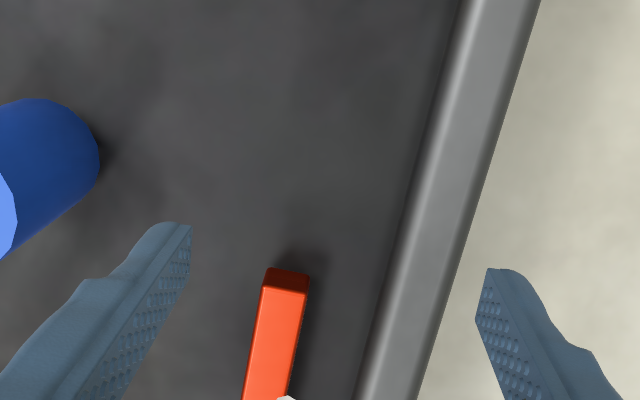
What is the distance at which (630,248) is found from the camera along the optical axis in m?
1.13

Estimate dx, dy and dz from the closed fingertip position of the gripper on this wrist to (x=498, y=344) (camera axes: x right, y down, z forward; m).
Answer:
(0.038, 0.014, -0.024)

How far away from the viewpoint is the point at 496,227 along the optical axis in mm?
1129

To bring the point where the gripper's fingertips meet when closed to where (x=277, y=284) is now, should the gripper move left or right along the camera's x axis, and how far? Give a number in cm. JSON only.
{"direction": "left", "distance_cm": 2.0}

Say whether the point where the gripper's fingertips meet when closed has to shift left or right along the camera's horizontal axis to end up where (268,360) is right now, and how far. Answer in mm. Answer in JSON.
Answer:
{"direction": "left", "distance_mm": 24}

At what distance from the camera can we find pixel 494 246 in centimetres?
114.1

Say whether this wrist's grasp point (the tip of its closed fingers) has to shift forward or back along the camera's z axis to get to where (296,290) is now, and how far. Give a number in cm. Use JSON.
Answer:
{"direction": "forward", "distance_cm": 5.8}

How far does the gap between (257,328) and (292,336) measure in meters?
0.01

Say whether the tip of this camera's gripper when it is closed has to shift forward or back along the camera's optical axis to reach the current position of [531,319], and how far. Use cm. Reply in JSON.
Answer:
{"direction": "back", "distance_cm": 3.0}

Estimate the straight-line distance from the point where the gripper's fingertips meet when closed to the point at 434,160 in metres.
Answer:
0.07

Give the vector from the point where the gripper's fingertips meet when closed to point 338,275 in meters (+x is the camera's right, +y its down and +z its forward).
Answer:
(0.003, 0.010, 0.073)

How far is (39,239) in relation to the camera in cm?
24.2

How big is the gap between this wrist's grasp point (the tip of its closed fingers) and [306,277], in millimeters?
71

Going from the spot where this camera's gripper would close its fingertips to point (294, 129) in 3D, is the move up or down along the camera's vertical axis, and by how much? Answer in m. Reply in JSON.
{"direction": "up", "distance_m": 0.046}

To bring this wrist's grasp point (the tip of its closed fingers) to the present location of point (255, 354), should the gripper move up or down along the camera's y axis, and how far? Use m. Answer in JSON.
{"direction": "down", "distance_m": 0.040}

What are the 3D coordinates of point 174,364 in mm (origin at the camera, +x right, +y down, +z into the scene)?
(-62, 71, 258)

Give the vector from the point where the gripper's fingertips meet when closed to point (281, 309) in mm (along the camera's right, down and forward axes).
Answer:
(-19, 21, 59)

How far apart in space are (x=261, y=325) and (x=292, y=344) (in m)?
0.01

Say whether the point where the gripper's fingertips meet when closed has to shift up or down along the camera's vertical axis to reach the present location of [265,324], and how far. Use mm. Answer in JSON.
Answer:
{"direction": "down", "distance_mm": 27}

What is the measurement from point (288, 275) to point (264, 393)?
1.91 inches
